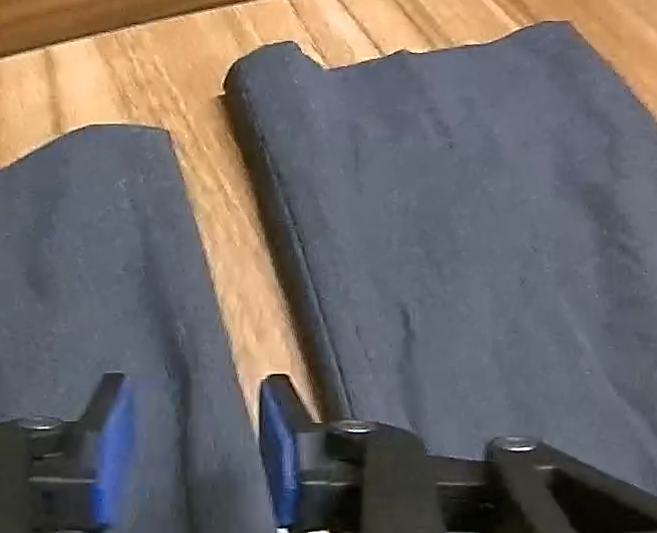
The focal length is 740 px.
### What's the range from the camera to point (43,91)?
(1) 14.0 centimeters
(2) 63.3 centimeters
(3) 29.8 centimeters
3

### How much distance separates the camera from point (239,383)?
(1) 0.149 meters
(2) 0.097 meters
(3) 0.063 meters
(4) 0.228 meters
4

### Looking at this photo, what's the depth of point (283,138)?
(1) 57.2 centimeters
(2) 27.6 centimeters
2

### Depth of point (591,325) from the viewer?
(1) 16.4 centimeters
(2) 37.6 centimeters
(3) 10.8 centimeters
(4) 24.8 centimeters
4

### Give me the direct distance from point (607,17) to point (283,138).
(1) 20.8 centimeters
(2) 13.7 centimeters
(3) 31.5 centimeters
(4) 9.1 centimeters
1

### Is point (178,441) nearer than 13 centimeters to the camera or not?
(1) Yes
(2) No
2

